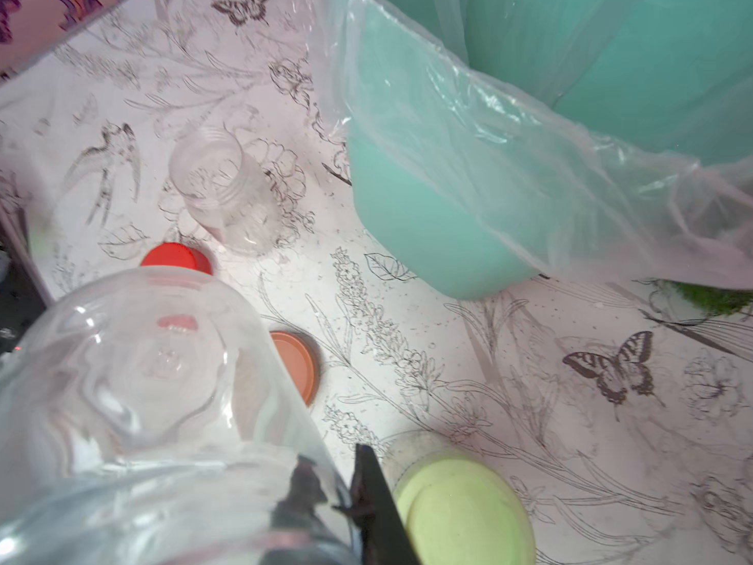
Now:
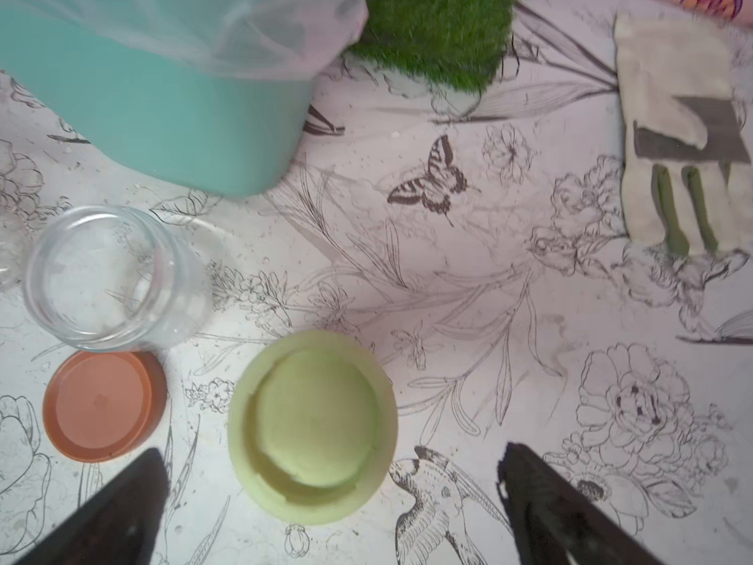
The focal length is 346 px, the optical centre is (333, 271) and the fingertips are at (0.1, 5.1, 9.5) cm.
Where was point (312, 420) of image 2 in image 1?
[456, 534]
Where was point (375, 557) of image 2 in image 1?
out of view
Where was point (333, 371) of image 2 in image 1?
[493, 508]
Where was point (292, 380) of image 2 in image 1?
[457, 494]
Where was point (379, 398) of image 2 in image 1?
[523, 557]
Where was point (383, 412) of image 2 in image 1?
out of view
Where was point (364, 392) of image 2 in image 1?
[510, 544]
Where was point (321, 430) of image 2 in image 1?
[459, 546]
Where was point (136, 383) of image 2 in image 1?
[304, 374]
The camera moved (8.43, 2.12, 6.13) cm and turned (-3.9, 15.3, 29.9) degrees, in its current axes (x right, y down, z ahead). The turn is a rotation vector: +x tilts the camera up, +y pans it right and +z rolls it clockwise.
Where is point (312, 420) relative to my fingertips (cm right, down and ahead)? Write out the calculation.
In image 1: (456, 534)
Lens distortion: small
With the camera's turn undone = (456, 534) rotated by (3.9, -15.3, -29.9) degrees = (452, 417)
Parallax in x = 452 - 312 = 140 px
Pixels from centre = 452 - 333 = 119 px
Depth = (focal length × move right - pixels from centre × move ahead) / parallax = (346 × 8.43 - 119 × 6.13) / 140 = (2916.78 - 729.47) / 140 = 2187.31 / 140 = 15.6 cm
Right of the camera ≈ -1.0 cm
Down from the camera ≈ 6.3 cm
Offset = (right, down, depth) - fingertips = (-1.0, 6.3, 15.6) - (0.1, 5.1, 9.5) = (-1.1, 1.2, 6.1) cm
Between the fingers? no
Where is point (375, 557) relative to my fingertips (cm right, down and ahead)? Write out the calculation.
In image 1: out of view, so can't triangulate
Estimated depth ≈ 27.0 cm
Right of the camera ≈ 3.3 cm
Down from the camera ≈ 20.8 cm
Offset = (right, down, depth) - fingertips = (3.3, 20.8, 27.0) - (0.1, 5.1, 9.5) = (3.2, 15.7, 17.5) cm
Between the fingers? no
